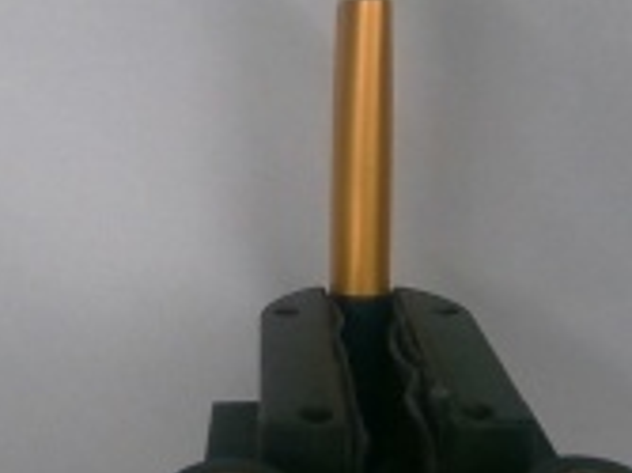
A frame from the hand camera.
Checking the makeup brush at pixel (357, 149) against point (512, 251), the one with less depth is the makeup brush at pixel (357, 149).
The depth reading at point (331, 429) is 2.7 inches.
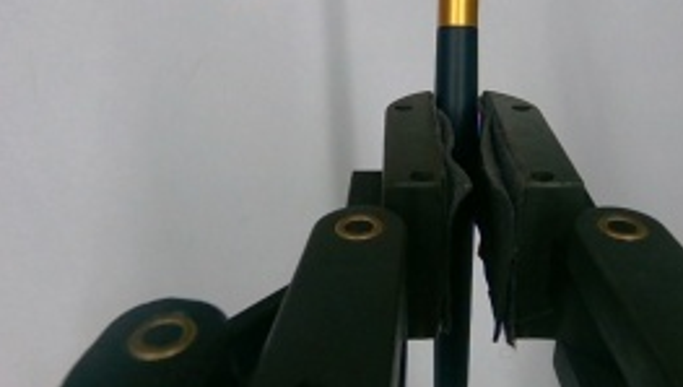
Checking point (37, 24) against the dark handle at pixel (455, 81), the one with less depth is the dark handle at pixel (455, 81).
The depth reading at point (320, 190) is 7.8 inches.
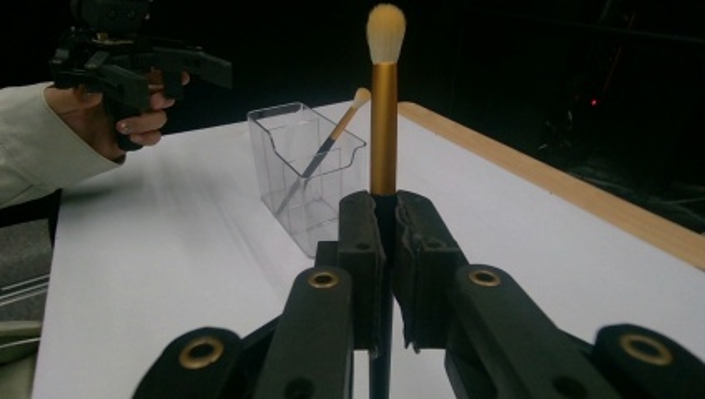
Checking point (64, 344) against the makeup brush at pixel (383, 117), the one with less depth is the makeup brush at pixel (383, 117).
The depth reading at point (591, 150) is 73.4 inches.
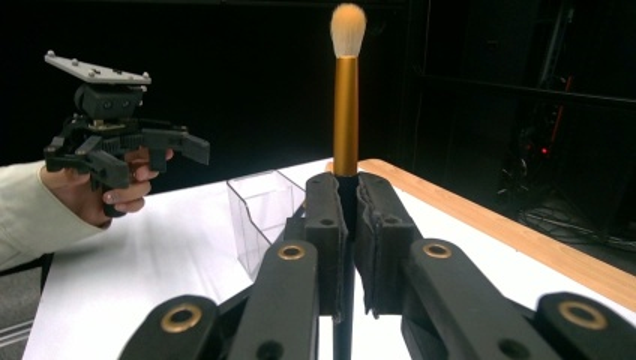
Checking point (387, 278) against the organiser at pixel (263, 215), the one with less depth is point (387, 278).
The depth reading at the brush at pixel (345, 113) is 3.4 inches.
